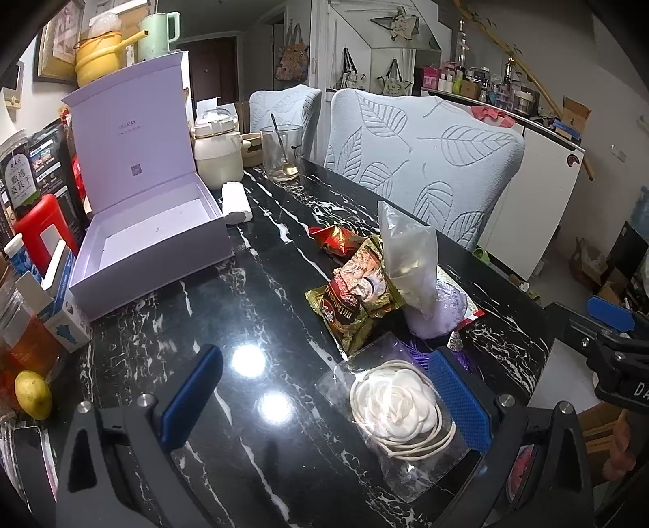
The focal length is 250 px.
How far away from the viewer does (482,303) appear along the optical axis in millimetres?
246

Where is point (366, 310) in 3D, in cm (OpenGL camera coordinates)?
(3.3, -2.7, -18.7)

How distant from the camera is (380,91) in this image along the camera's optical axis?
1873 mm

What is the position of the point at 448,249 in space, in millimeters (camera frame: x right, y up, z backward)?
(177, 37, -321)

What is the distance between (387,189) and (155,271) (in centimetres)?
43.3

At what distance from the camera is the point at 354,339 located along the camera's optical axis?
7.62 inches

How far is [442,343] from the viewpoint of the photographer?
0.211 meters

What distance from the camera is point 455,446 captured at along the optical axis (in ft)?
0.447

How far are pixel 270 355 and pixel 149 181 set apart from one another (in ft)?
1.242

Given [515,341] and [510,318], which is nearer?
[515,341]

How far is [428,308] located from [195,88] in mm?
3981

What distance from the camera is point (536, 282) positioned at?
50.27 inches

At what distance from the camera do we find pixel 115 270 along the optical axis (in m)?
0.204

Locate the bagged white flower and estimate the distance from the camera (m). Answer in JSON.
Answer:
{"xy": [398, 410], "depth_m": 0.149}

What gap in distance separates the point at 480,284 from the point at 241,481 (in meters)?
0.324

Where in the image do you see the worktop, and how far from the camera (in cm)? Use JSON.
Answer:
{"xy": [251, 308], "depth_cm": 23.9}

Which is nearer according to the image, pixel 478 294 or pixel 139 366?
pixel 139 366

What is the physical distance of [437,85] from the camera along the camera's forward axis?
1187 mm

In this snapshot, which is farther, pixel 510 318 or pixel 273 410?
pixel 510 318
